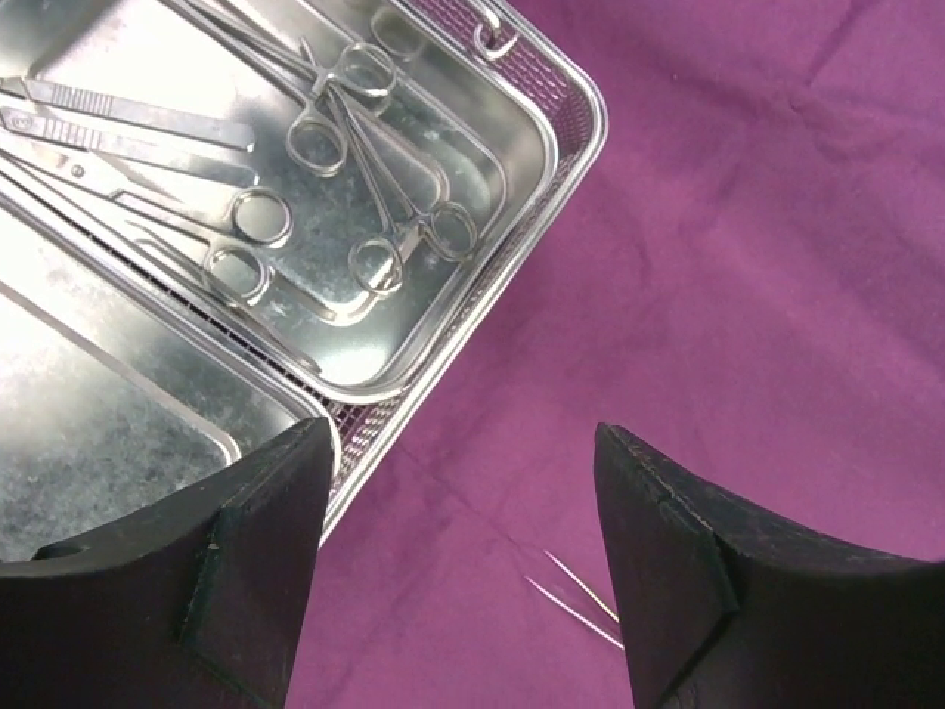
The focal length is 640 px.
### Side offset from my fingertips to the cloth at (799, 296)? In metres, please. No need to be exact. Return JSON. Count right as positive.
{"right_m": 0.20}

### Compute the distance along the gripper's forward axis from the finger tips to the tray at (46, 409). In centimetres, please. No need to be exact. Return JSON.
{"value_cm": 7}

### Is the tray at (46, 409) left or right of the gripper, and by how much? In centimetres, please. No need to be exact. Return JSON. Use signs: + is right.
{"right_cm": -17}

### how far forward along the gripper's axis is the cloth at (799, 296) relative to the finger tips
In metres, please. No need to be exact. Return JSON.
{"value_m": 0.19}

